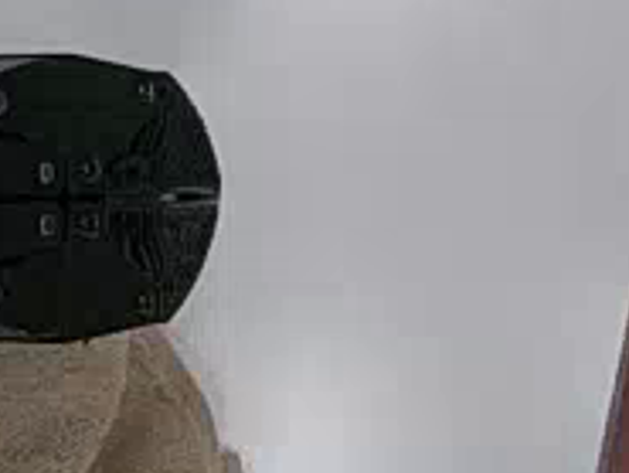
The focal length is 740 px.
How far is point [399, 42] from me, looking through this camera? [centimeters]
31.9 cm
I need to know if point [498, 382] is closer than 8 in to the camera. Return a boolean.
false
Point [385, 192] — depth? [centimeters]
33.6 cm
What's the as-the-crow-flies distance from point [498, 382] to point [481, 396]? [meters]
0.015 m
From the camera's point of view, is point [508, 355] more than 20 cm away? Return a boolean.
true
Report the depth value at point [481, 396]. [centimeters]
41.2 cm
